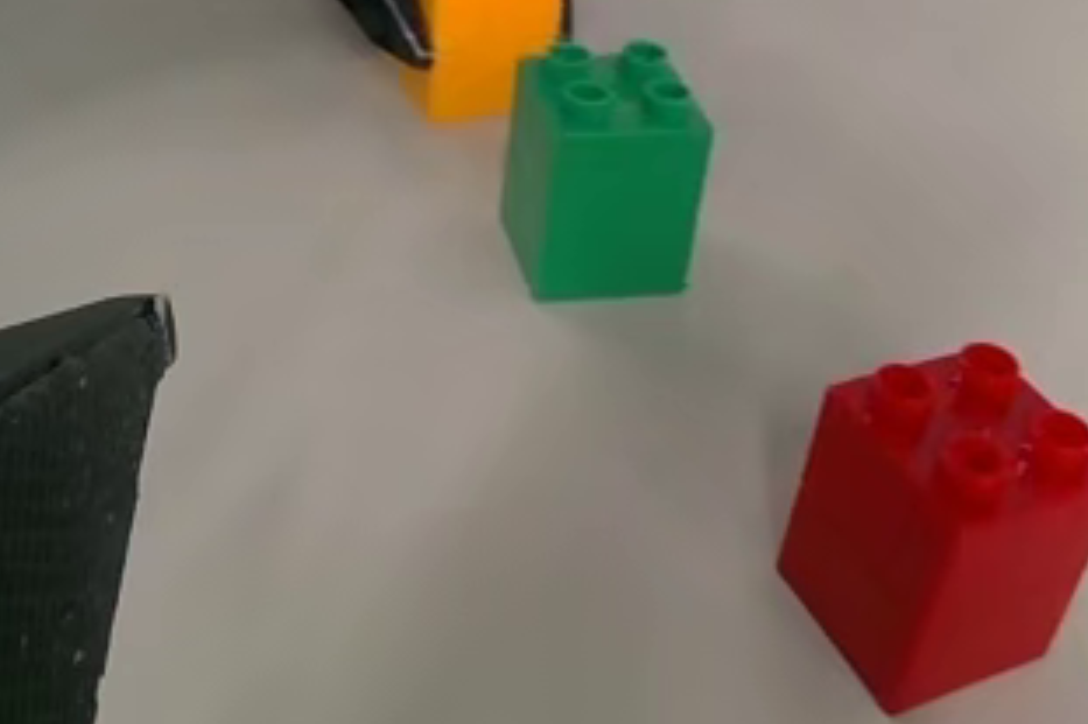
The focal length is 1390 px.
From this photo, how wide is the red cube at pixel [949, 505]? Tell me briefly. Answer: Probably around 4.9 cm.
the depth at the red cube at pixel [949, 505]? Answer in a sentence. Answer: The red cube at pixel [949, 505] sits about 18.4 cm away.
